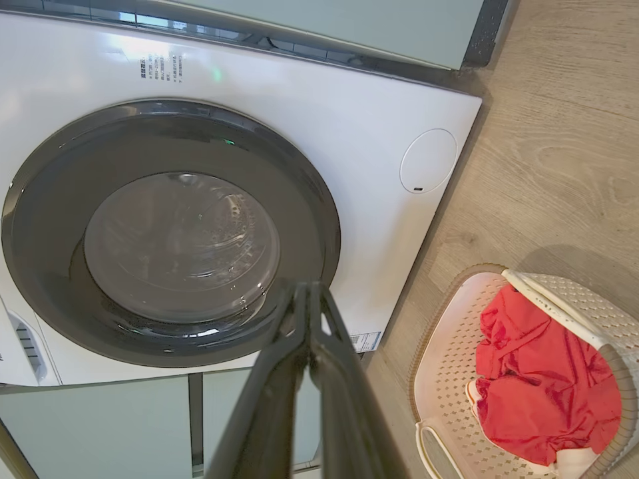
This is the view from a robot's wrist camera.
1. The surface at <139, 231> vs the surface at <248, 303>, which is nearer the lens? Answer in a sentence.
The surface at <139, 231> sits closer.
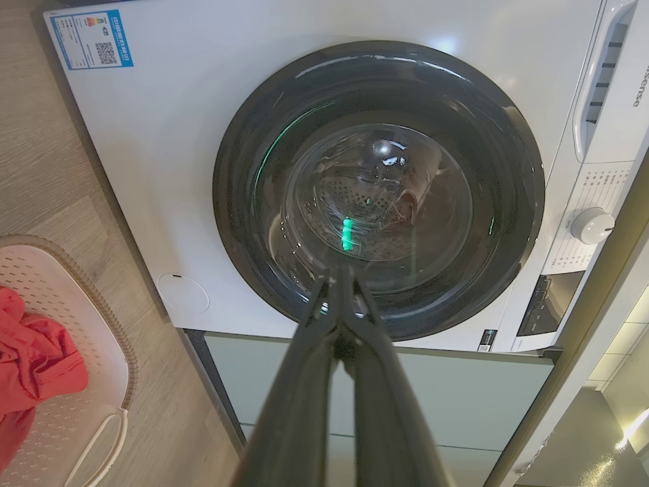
2. The surface at <570, 24> vs the surface at <135, 306>, which is nearer the lens? Answer in a sentence.
The surface at <570, 24> sits closer.
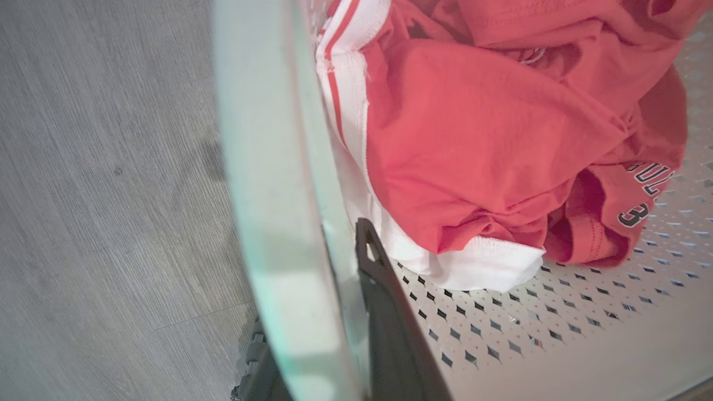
3. The surface at <196, 160> vs the surface at <472, 67>, which is nearer the lens? Answer in a sentence.
The surface at <472, 67> sits closer.
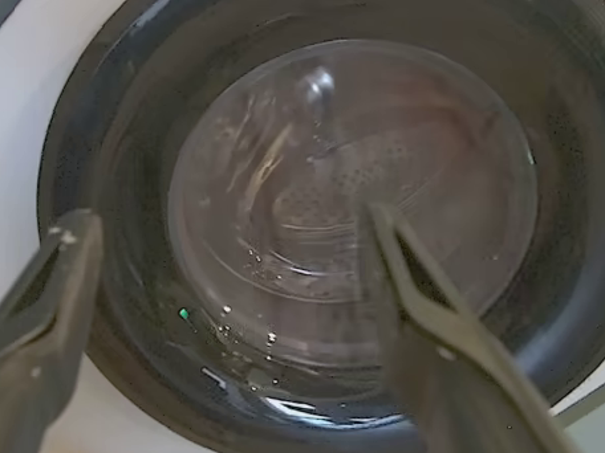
4. The surface at <137, 186> vs the surface at <238, 321>, which is nearer the lens? Answer in a sentence.
The surface at <137, 186> sits closer.
